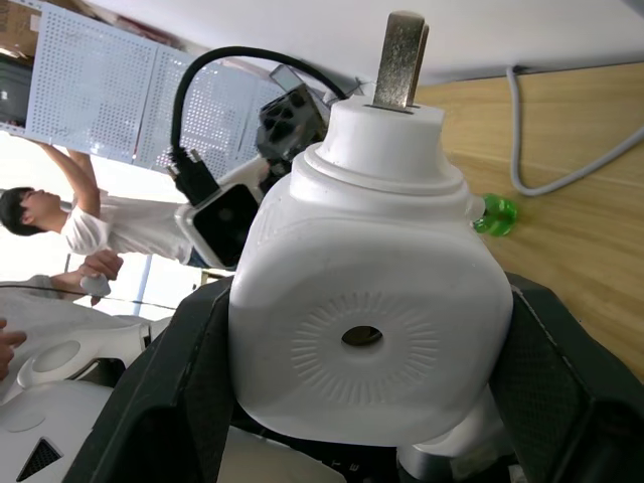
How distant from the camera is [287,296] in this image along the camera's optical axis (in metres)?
0.072

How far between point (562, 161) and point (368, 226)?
0.402 metres

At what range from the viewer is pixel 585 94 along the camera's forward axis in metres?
0.381

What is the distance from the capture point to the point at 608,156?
1.123 feet

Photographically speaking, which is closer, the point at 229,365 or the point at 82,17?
the point at 229,365

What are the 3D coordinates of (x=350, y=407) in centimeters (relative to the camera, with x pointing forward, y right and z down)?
(8.7, 0.6, 3.6)

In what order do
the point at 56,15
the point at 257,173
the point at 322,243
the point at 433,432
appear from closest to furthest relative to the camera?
the point at 322,243
the point at 433,432
the point at 257,173
the point at 56,15

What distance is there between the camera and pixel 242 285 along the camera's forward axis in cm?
7.3

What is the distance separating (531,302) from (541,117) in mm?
429

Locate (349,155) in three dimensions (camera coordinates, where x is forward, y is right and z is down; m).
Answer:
(0.075, 0.005, -0.017)

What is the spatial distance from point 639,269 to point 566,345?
12.44 inches

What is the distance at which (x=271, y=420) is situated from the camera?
0.088m

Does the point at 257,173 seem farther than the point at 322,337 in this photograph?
Yes

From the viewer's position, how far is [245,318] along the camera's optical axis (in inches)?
2.94

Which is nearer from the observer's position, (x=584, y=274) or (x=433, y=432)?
(x=433, y=432)

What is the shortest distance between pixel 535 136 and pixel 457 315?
430mm

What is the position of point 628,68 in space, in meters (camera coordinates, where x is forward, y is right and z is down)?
(0.346, 0.275, -0.157)

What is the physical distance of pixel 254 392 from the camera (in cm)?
8.4

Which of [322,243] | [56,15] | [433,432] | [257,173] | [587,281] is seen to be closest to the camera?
[322,243]

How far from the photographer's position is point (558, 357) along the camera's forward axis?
6.4 centimetres

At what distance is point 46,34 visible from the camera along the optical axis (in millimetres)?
1119

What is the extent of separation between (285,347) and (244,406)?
19 mm
